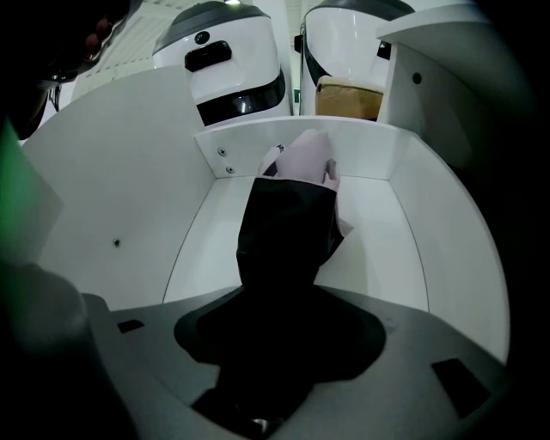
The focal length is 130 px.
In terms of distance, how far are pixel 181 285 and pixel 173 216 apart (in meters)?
0.077

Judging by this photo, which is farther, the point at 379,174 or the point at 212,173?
the point at 212,173

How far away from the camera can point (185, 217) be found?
0.142 m

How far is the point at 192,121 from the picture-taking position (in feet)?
0.423

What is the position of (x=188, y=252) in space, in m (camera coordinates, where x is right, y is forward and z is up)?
(-0.102, 0.130, -0.036)

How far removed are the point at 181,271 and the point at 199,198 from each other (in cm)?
10.0

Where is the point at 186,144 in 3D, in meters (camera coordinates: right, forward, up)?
(-0.115, 0.131, 0.097)

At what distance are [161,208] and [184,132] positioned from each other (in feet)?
0.322

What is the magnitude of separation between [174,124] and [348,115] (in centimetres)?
30.8

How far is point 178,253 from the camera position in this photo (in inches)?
5.13

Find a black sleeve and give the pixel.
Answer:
[288, 228]

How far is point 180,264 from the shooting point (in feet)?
0.402

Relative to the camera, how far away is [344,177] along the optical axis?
6.23 inches

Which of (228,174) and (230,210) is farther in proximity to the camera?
(228,174)

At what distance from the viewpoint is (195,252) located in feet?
0.421

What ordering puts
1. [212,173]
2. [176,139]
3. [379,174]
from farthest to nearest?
[212,173], [379,174], [176,139]

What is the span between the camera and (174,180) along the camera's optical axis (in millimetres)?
122

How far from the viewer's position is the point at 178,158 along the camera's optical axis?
12.2 cm
